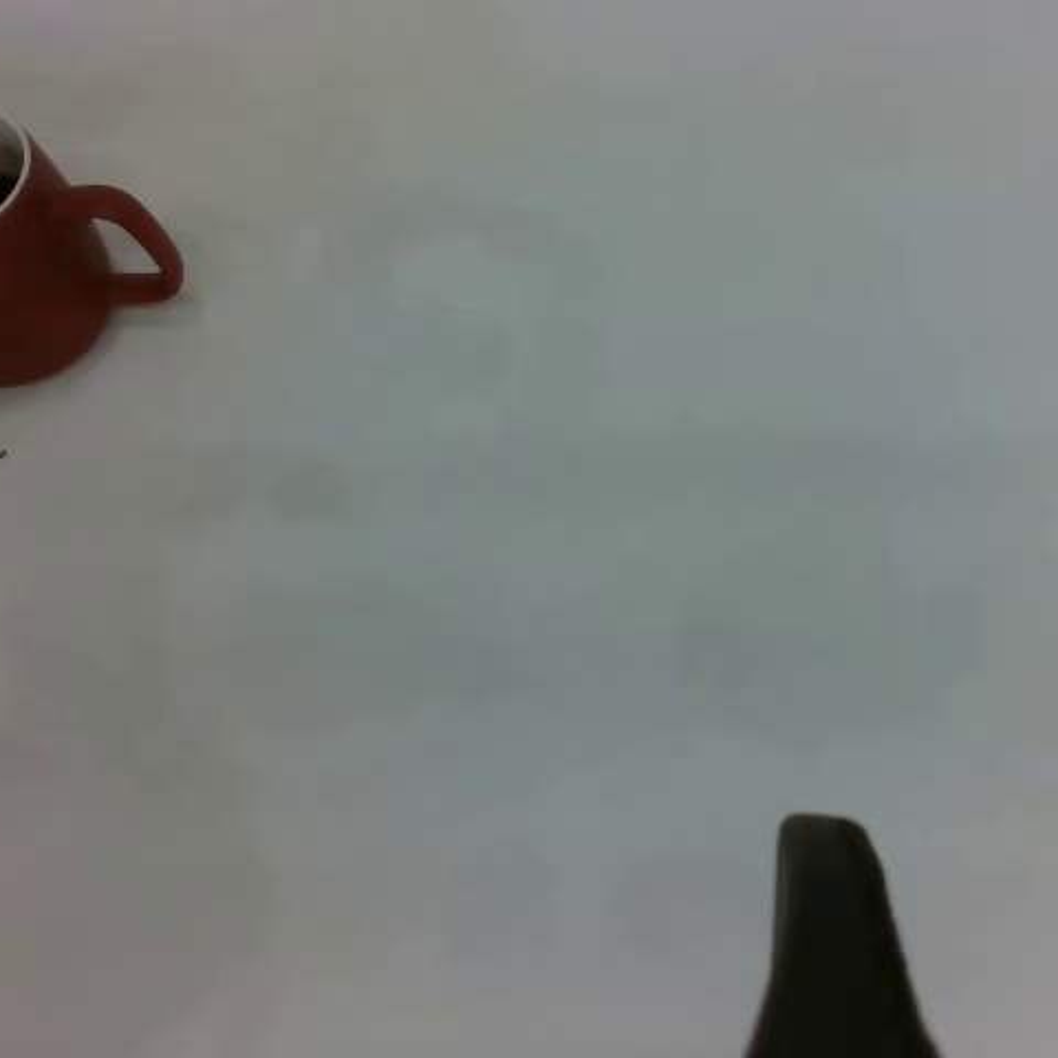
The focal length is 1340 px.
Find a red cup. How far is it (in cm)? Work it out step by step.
Pixel: (5, 303)
Opposite edges: (38, 146), (38, 380)
Size in the image = 380 − 146 = 234 px
Actual size ≈ 10.2 cm
Distance = focal length × actual size ÷ size in the image = 1340 × 10.2 ÷ 234 = 58.4 cm
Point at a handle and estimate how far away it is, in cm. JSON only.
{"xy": [87, 203], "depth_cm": 54.5}
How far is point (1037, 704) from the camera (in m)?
0.510
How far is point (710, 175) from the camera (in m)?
0.644
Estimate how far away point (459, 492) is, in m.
0.559
